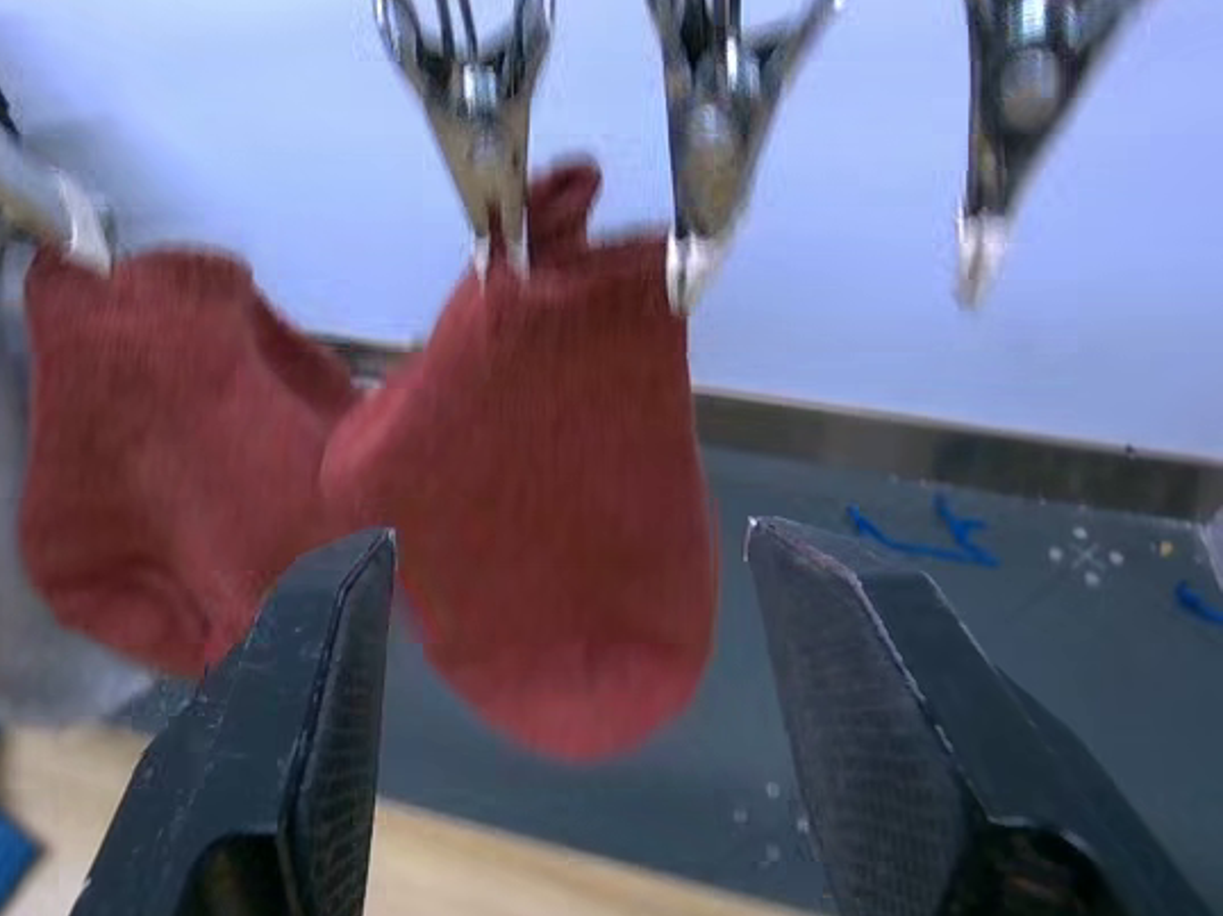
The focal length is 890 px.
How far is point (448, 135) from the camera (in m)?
0.165
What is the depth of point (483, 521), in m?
0.241
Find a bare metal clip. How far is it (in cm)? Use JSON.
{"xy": [473, 87], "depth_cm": 15.9}
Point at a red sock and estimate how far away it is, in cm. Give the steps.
Location: (185, 410)
Endpoints: (29, 458), (316, 466)
Apparent size = √((316 − 29)² + (466 − 458)²) = 287 px
True size ≈ 7.7 cm
Distance from the camera = focal length × true size ÷ apparent size = 890 × 7.7 ÷ 287 = 23.9 cm
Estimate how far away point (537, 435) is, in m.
0.222
